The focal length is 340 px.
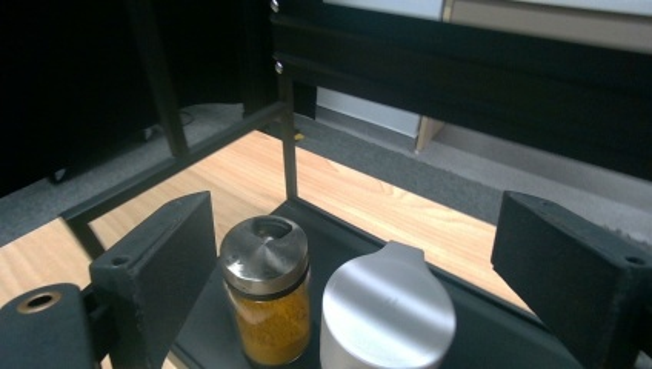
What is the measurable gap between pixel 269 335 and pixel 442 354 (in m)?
0.128

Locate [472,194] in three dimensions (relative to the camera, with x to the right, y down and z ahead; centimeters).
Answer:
(66.0, 4.4, 149.8)

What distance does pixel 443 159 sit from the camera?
66.84 inches

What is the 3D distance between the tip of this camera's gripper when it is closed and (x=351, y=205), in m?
0.312

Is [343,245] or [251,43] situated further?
[251,43]

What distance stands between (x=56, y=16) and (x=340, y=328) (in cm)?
152.4

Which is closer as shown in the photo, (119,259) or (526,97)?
(119,259)

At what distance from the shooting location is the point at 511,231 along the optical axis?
92 mm

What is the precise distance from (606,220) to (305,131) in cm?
147.1

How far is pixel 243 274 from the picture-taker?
0.193 meters

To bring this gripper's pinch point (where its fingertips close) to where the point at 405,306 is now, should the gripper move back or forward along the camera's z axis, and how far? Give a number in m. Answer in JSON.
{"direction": "forward", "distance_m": 0.034}

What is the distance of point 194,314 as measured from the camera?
0.936 feet

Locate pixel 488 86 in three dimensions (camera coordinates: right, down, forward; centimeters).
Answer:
(9.7, -5.9, 19.9)

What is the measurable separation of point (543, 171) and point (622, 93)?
1700 mm

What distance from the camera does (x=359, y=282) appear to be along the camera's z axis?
0.157 meters

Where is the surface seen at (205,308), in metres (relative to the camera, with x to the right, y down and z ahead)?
(-0.105, 0.108, 0.291)

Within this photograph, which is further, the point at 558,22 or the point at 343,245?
the point at 558,22

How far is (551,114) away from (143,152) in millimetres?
1777

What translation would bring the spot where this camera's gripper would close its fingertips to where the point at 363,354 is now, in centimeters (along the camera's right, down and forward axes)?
(0.6, 6.0, 1.9)

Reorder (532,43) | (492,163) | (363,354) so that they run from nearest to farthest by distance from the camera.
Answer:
(363,354) < (532,43) < (492,163)

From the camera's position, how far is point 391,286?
0.155 metres

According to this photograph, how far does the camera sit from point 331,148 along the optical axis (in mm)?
1807

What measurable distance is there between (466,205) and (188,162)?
1.399 metres

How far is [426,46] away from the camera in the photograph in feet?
0.685

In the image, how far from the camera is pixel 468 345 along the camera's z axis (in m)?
0.273

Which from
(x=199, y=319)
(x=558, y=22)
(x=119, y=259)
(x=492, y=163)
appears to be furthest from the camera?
(x=492, y=163)

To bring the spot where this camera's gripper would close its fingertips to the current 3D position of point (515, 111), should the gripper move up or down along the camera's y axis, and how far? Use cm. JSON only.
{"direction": "up", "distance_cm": 5.0}
